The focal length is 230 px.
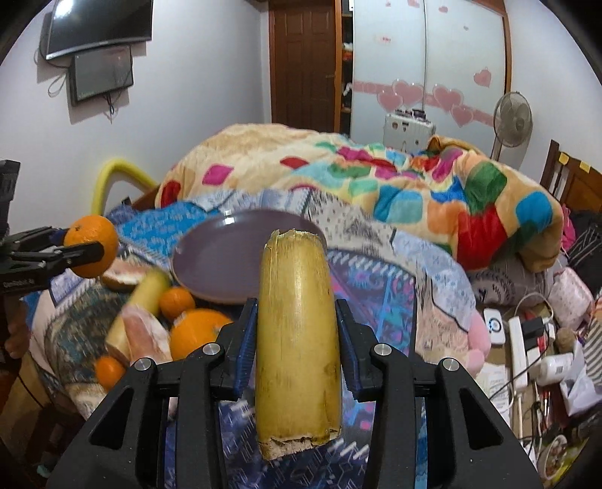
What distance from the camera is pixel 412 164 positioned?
85.7 cm

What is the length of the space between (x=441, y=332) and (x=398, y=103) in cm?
189.6

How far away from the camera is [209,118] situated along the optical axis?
5.552 ft

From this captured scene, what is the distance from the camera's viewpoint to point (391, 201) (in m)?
0.519

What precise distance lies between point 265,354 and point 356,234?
32.3 centimetres

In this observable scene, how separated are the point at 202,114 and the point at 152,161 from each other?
2.111 ft

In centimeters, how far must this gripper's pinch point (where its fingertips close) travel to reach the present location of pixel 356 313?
11.8

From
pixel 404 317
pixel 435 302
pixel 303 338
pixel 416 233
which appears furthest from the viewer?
pixel 416 233

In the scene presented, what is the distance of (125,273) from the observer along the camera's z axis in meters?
0.246

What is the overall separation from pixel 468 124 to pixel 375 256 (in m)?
2.012

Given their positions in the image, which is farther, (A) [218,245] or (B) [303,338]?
(A) [218,245]

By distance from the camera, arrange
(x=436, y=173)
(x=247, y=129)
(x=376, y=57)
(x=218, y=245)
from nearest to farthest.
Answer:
1. (x=218, y=245)
2. (x=436, y=173)
3. (x=247, y=129)
4. (x=376, y=57)

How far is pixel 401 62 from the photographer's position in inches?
50.50

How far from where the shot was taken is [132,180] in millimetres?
1157

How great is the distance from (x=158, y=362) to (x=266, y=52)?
3061mm

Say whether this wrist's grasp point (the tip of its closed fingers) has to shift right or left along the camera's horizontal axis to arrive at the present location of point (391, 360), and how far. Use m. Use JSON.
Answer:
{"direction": "right", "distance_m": 0.032}

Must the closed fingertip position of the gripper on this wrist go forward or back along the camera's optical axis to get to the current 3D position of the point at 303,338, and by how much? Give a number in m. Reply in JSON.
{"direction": "back", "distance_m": 0.043}

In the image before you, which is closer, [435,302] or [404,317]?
[404,317]

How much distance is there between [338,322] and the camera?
0.099 meters

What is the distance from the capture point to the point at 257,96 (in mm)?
2281

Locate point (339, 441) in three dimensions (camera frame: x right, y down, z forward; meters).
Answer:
(0.034, 0.142, 0.125)

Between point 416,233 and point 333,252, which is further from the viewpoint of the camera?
point 416,233

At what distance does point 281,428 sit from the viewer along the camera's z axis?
0.212 feet

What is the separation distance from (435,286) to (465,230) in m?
0.157

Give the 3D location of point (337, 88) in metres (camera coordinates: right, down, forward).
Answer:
(0.368, -1.371, 1.618)

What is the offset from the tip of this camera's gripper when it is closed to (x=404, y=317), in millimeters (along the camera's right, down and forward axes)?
(113, 34, 84)

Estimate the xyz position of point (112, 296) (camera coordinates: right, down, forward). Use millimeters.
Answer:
(-242, 63, 236)
